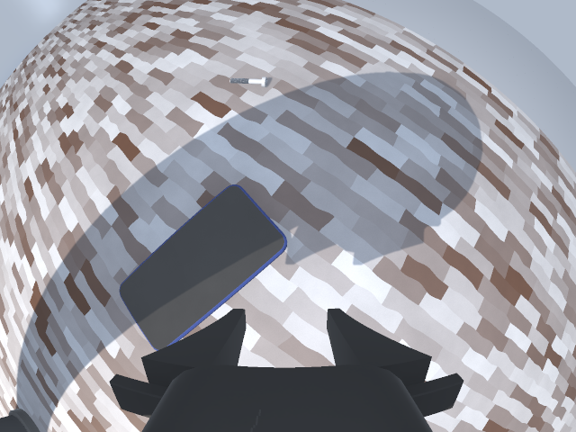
**Question:** Say how far the bolt seen at (x=250, y=81) is from point (x=343, y=229). A rough figure will do.
**Answer:** 18 cm.

**Question:** Camera-to-bolt seen at (x=250, y=81) range? A rough figure will do.
**Answer:** 24 cm.

**Question:** Would you say point (x=142, y=328) sits under 7 cm away from the camera?
**Answer:** No.

**Question:** Estimate the distance from the camera to the phone seen at (x=201, y=266). A rough figure will do.
**Answer:** 19 cm.

